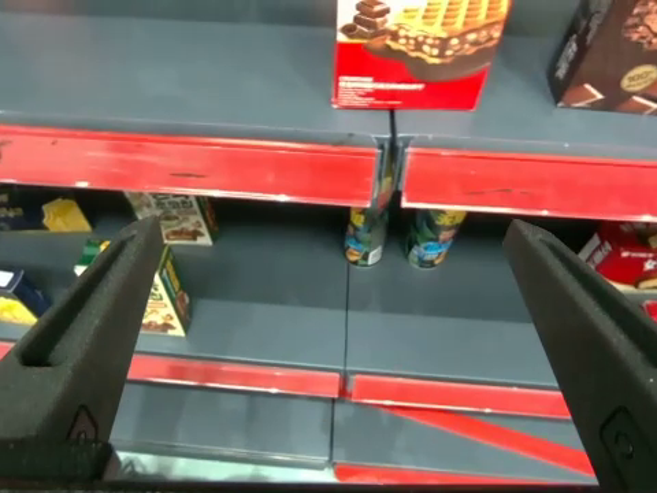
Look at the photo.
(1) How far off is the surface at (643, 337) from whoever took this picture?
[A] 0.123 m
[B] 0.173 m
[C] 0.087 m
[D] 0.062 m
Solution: C
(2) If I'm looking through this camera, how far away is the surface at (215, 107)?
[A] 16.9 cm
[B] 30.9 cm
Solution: B
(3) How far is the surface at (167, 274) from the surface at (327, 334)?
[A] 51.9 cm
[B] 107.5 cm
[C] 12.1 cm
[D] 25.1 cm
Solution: D
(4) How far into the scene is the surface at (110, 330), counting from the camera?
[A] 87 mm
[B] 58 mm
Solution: A
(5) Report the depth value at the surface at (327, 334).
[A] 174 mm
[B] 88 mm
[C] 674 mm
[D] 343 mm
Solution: C
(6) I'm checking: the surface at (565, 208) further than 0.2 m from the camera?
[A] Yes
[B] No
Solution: A
